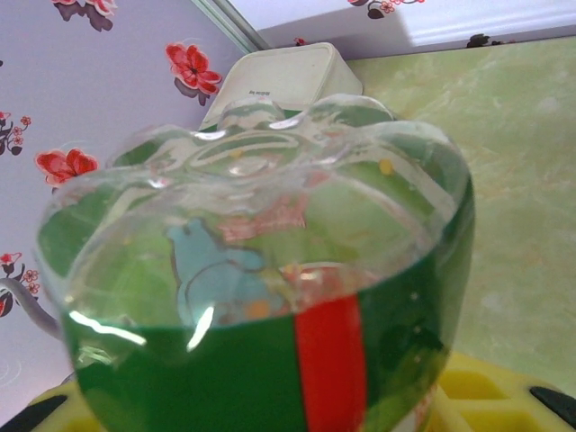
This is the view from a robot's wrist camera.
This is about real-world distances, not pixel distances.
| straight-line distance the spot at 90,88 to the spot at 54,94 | 0.051 m. |
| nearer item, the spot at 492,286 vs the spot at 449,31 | The spot at 492,286. |
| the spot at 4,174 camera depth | 0.498 m. |
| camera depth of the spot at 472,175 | 0.389 m. |
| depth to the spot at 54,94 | 0.516 m. |
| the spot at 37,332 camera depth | 0.566 m. |
